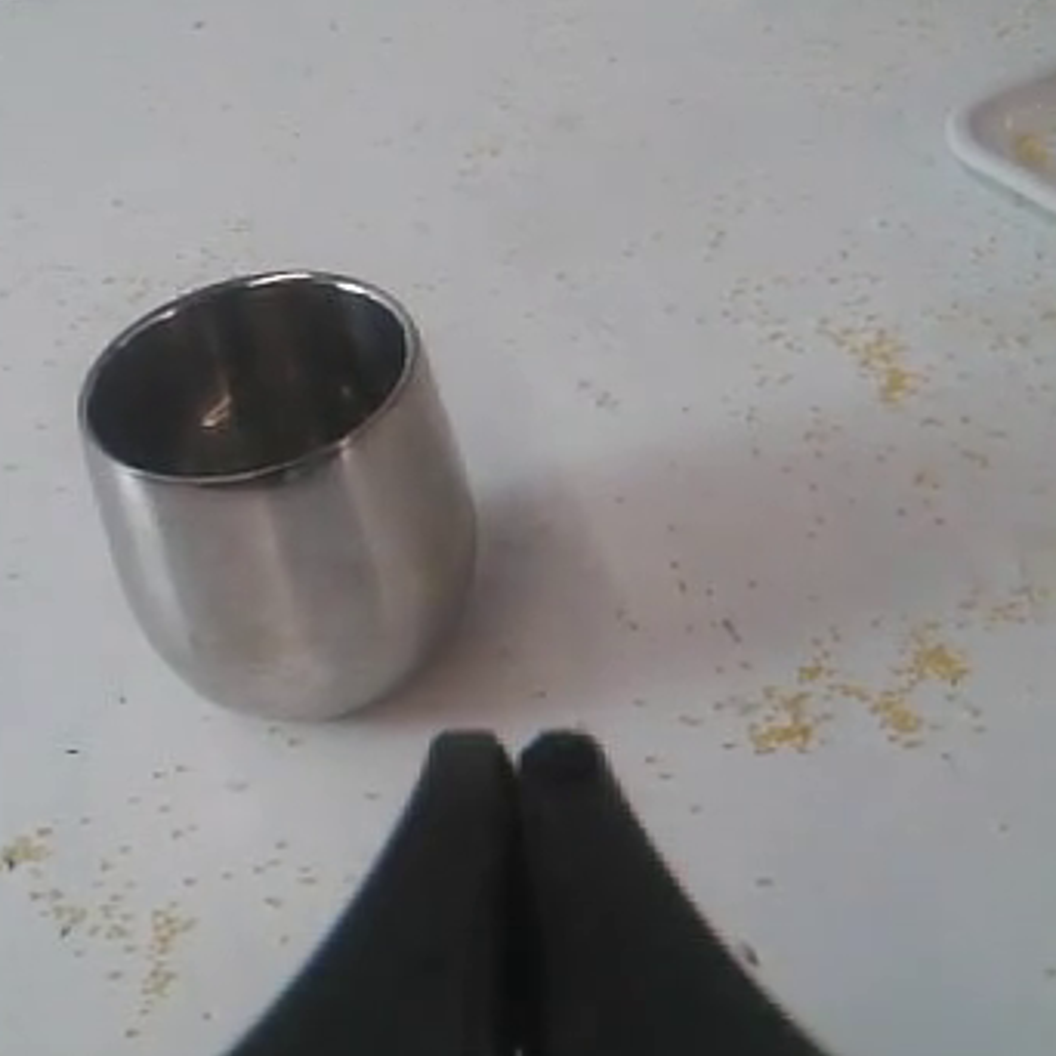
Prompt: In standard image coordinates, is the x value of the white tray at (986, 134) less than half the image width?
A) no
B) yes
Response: A)

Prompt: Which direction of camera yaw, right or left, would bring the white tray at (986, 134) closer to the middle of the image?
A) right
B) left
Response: A)

